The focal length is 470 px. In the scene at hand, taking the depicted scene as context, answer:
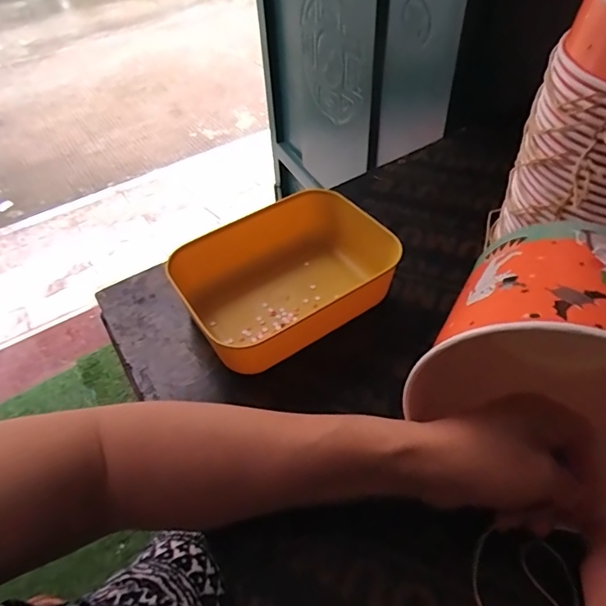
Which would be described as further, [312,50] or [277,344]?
[312,50]

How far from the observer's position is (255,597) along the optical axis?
0.986 feet

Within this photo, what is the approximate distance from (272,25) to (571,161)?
1010 mm

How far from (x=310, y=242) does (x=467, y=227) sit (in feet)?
0.592

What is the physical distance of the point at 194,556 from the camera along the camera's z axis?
56.4 cm

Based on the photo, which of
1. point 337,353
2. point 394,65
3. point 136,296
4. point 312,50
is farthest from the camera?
point 312,50

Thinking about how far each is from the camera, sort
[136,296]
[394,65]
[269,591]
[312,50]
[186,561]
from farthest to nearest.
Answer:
[312,50], [394,65], [186,561], [136,296], [269,591]

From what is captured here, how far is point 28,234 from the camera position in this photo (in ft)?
8.208

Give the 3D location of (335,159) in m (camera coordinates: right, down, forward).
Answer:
(0.090, -0.404, 1.307)

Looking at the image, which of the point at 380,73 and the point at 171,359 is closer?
the point at 171,359

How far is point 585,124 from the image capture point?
0.338m

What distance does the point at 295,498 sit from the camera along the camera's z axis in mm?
303

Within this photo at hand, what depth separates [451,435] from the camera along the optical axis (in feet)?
0.903

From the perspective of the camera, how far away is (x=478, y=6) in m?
0.570

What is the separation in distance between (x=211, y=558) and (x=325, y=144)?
3.447 feet

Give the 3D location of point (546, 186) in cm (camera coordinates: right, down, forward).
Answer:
(20.1, -9.7, 39.6)

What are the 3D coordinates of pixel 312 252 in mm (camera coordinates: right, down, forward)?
(9, -52, 484)

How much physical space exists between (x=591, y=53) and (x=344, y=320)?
267 millimetres

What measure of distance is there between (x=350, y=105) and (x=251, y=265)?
57.7 centimetres

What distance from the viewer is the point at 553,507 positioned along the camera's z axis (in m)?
0.287

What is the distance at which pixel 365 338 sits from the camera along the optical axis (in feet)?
1.388

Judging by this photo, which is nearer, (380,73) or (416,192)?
(416,192)

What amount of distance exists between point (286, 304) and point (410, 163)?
28.4cm
